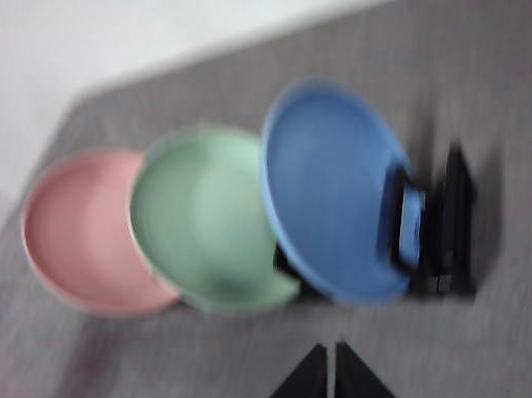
In the camera view, which horizontal direction from the green plate at x=201, y=233 is the gripper in?
right
Robot gripper question: is the blue plate at x=333, y=155 more than 70 cm from the fingertips in a straight line?
Nope.
In the image, to move the blue plate at x=333, y=155 to the green plate at x=201, y=233, is the direction down or up?
down
With a forward move of 17 cm, do the fingertips end up beyond where they'd be level with the green plate at x=201, y=233?
Nope.
